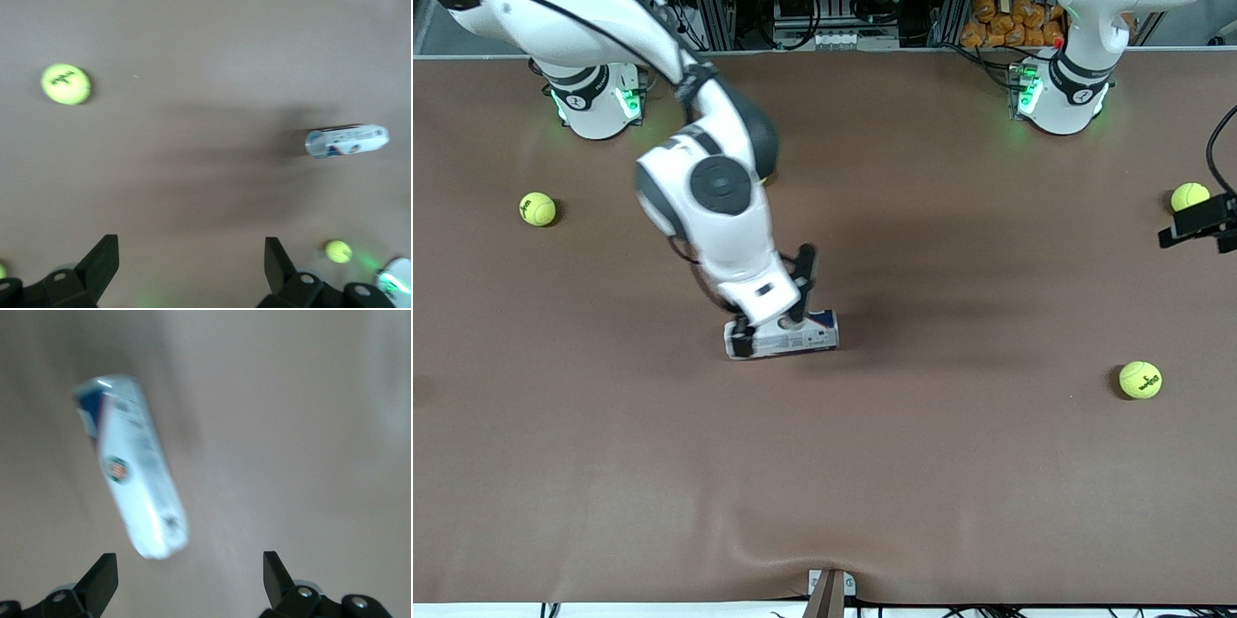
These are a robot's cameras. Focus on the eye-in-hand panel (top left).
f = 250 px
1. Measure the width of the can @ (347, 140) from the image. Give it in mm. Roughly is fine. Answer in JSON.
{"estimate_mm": 70}
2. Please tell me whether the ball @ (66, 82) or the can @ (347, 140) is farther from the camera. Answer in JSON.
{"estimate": "can"}
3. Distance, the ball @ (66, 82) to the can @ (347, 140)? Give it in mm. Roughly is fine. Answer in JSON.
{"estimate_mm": 587}
